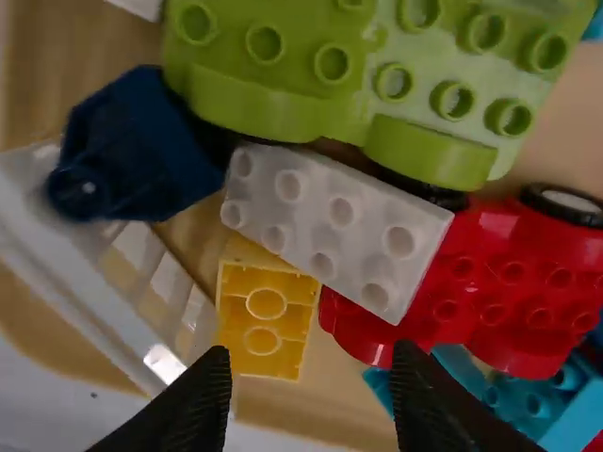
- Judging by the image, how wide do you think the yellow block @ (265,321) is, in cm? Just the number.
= 3.2
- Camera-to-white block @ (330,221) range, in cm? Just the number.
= 10.0
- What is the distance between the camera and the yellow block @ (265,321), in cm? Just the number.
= 12.5
